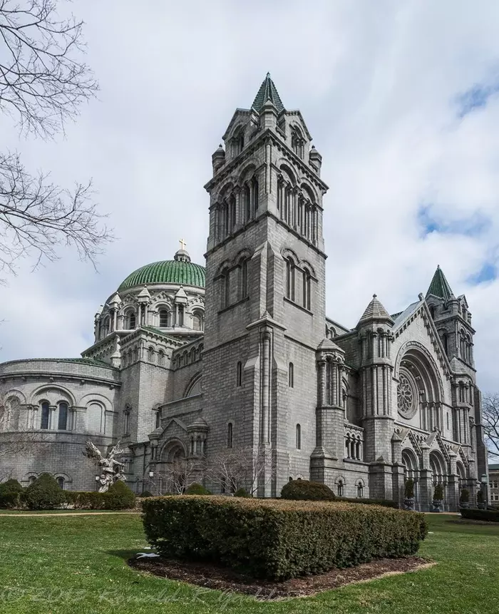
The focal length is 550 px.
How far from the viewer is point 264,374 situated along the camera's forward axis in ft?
110

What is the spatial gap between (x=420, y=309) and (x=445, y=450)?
1231cm

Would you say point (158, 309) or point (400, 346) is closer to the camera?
point (400, 346)

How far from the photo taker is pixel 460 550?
15891 mm

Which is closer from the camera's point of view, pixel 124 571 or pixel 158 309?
pixel 124 571

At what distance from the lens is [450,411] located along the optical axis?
2056 inches

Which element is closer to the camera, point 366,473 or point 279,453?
point 279,453

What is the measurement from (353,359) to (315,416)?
341 inches

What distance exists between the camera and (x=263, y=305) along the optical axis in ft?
116

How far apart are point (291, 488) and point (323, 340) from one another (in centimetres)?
1283

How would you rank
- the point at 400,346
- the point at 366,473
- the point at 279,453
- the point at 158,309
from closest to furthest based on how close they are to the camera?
the point at 279,453
the point at 366,473
the point at 400,346
the point at 158,309

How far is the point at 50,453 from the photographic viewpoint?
45.9m

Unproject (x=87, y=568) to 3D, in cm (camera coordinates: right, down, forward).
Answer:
(-312, 504, 1066)

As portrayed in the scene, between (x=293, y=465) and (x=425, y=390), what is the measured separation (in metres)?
21.1

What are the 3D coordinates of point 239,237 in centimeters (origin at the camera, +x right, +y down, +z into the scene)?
(-69, -502, 3981)

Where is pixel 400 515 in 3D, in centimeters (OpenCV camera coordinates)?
(373, 517, 1372)

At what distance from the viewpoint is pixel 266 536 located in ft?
33.4

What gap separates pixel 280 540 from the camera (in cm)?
1007

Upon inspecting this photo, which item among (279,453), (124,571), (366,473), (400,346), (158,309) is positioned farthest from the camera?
(158,309)

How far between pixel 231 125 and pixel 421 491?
1272 inches

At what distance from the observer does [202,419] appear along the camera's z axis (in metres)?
36.9

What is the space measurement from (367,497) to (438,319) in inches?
1067

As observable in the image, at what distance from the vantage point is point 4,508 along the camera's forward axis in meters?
29.4
